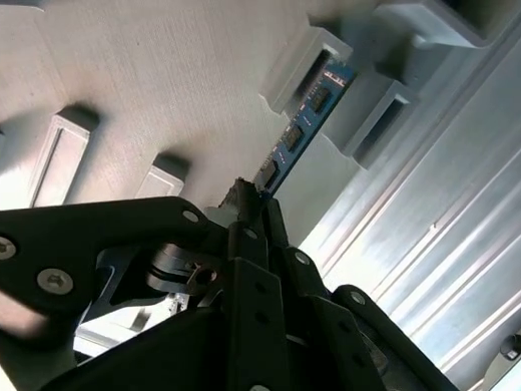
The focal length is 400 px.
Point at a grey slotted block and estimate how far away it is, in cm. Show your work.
Location: (313, 40)
Opposite edges: (267, 100), (332, 35)
Size in pixels = sqrt((332 - 267)^2 + (100 - 35)^2) = 92 px
True size: about 3.6 cm
Depth = focal length * true size / size in pixels = 400 * 3.6 / 92 = 15.7 cm
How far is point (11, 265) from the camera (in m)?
0.07
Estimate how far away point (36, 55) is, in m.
0.17
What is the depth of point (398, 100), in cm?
15.8
